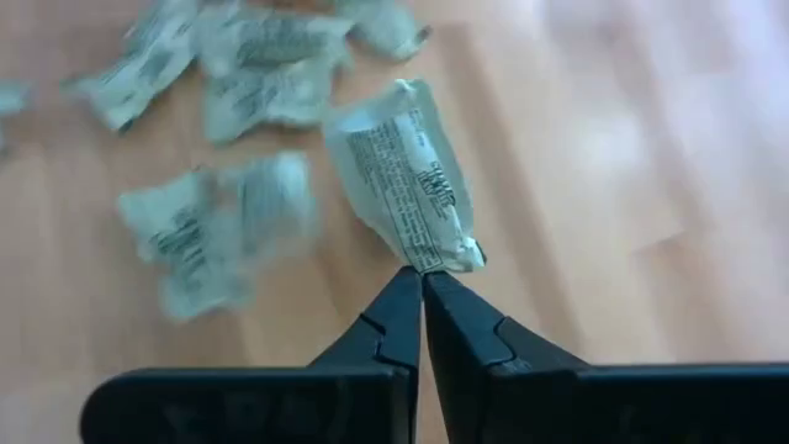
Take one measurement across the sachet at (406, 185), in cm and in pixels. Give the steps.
Physical size ≈ 3.0 cm
Endpoints: (353, 207), (457, 166)
Apparent size = sqrt((457 - 353)^2 + (207 - 166)^2) = 112 px
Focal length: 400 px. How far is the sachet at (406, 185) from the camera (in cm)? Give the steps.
Distance from the camera = focal length * physical size / apparent size = 400 * 3.0 / 112 = 10.7 cm
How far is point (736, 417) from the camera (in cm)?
3.6
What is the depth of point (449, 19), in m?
0.18
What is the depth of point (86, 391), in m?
0.12
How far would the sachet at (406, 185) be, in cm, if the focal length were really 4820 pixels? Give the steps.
Distance from the camera = focal length * physical size / apparent size = 4820 * 3.0 / 112 = 129.1 cm
